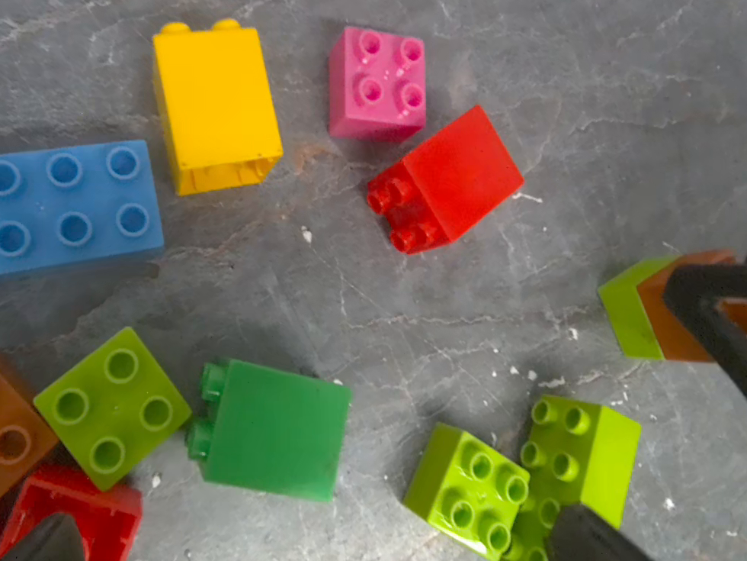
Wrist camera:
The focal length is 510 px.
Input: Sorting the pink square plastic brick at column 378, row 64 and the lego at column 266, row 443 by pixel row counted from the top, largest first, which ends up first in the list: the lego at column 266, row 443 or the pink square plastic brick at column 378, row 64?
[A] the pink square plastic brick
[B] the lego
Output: [B]
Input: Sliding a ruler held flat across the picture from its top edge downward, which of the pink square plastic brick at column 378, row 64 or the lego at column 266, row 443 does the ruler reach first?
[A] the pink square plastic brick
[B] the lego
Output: [A]
